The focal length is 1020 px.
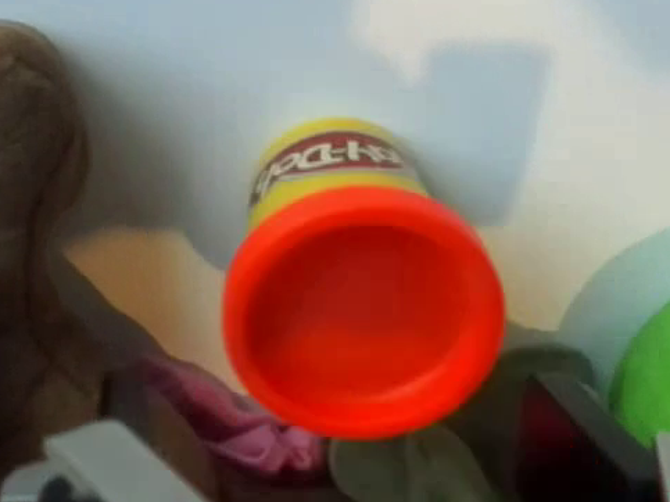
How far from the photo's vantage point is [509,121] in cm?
23.3

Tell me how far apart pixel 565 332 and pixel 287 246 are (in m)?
0.10

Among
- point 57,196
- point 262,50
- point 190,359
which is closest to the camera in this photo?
point 57,196

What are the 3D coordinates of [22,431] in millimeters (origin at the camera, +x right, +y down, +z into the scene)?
(-63, 37, 199)

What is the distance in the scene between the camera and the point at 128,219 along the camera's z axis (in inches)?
9.38

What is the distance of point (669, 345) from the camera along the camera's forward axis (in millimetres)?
227

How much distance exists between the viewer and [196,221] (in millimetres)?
240

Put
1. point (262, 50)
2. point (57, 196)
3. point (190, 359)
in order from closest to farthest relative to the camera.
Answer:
point (57, 196)
point (262, 50)
point (190, 359)

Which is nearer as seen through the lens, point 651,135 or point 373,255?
point 373,255

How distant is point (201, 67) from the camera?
0.727 ft

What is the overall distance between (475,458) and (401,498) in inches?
0.73

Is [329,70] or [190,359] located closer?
[329,70]

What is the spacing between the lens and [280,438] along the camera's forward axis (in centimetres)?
25.6

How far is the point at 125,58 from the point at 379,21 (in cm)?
5.5

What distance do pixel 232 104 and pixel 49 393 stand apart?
0.07 metres

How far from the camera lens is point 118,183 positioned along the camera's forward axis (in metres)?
0.23

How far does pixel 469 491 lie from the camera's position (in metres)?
0.22

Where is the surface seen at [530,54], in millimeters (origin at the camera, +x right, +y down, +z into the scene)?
(40, -41, 226)

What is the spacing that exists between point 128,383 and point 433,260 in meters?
0.07

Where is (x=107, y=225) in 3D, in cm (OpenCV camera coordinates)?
(-5.4, -0.6, 23.9)

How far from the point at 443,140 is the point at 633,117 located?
4.0 centimetres

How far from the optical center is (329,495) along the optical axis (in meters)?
0.25
